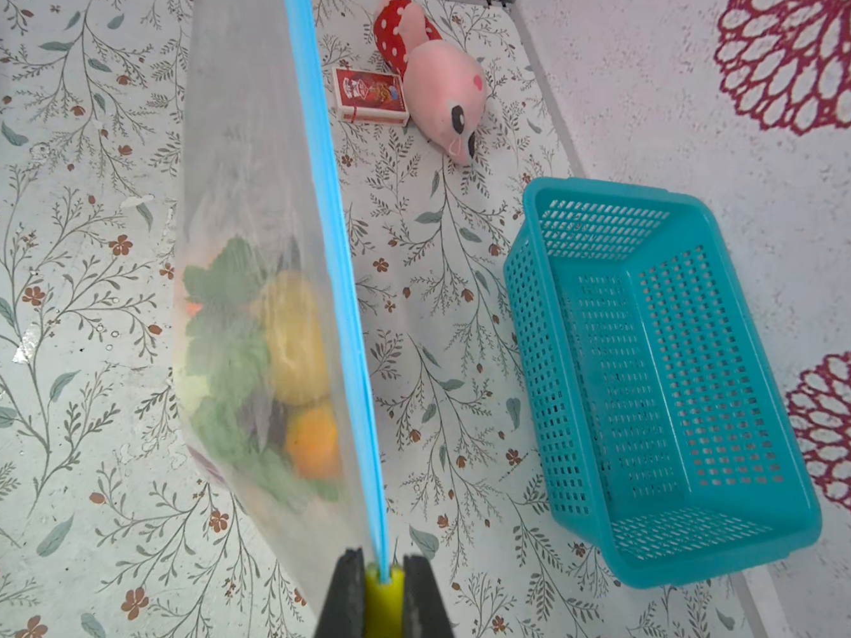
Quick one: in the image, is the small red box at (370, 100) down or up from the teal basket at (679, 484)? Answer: Up
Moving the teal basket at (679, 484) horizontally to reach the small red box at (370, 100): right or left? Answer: Left
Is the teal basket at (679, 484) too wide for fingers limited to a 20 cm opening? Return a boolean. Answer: True
